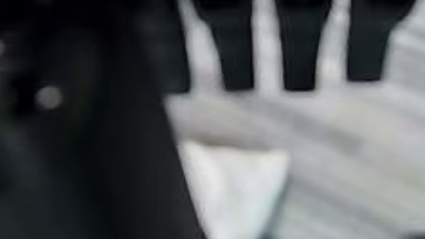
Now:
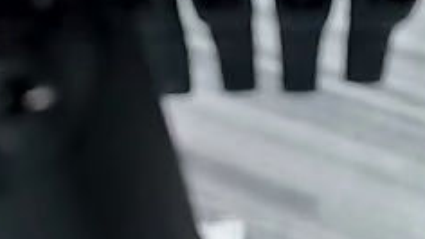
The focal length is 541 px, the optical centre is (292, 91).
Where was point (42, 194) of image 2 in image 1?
on the gripper
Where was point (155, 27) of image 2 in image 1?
on the gripper
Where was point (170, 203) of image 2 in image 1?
on the gripper
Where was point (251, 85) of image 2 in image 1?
on the gripper
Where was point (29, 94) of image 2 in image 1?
on the gripper
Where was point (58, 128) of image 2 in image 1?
on the gripper
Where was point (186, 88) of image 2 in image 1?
on the gripper
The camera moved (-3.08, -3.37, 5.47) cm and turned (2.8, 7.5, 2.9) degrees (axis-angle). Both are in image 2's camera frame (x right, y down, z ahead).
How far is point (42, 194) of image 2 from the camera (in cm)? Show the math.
Same point in image 1: it moves with the camera, so can't triangulate
Depth ≈ 6.8 cm
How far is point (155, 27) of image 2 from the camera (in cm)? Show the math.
Same point in image 1: it moves with the camera, so can't triangulate
Depth ≈ 10.6 cm
